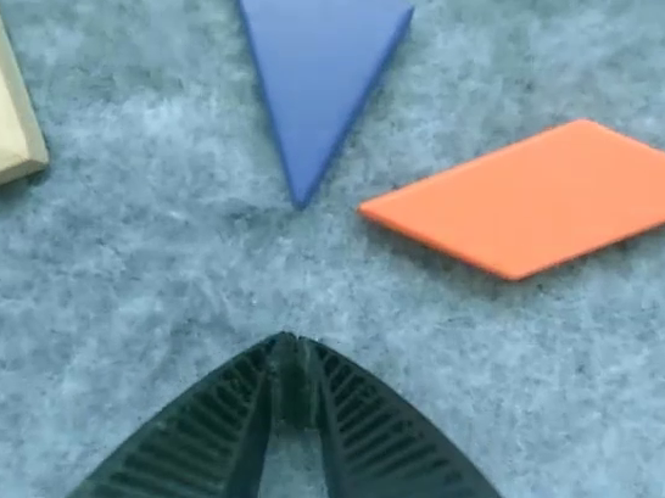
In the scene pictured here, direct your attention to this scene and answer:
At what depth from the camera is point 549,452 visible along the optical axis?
0.126 m

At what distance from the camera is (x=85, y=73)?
0.128 m

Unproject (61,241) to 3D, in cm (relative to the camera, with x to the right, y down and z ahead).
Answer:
(-6.3, -0.2, 12.8)

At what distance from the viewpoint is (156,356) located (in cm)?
12.7

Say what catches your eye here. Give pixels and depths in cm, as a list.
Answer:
- loose indigo triangle (313, 52): 11.9 cm

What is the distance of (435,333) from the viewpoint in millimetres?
127

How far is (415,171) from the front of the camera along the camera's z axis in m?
0.126

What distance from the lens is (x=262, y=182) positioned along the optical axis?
0.127 m

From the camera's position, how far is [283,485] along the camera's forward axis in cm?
12.9

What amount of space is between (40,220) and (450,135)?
0.096 m

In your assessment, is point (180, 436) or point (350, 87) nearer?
point (180, 436)

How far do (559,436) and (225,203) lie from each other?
93mm

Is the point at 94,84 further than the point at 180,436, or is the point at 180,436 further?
the point at 94,84

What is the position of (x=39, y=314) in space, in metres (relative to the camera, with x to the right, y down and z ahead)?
(-0.068, 0.015, 0.128)

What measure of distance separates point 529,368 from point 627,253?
1.36 inches

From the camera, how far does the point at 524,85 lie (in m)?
0.126

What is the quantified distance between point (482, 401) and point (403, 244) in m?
0.040
